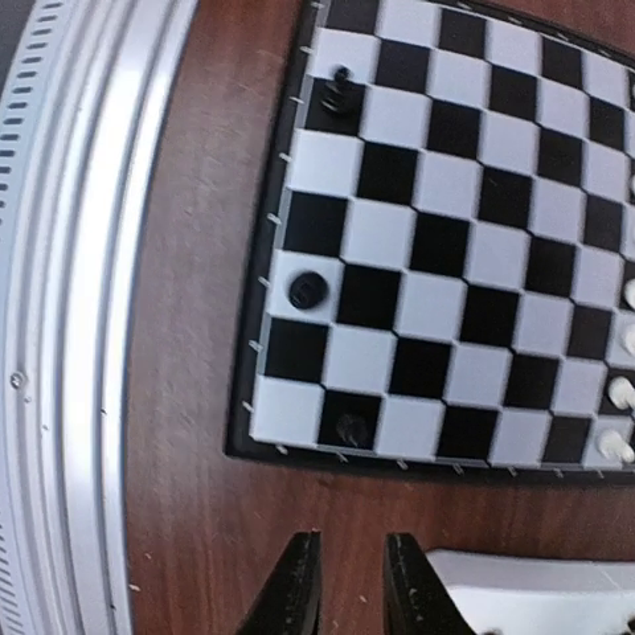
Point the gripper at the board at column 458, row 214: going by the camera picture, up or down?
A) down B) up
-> B)
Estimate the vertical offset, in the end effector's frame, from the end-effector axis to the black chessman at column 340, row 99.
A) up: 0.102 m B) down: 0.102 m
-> A)
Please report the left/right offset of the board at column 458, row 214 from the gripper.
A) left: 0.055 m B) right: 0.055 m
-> B)
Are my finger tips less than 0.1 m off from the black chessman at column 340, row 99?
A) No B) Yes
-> A)
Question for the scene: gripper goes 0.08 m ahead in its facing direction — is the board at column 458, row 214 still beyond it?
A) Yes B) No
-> A)
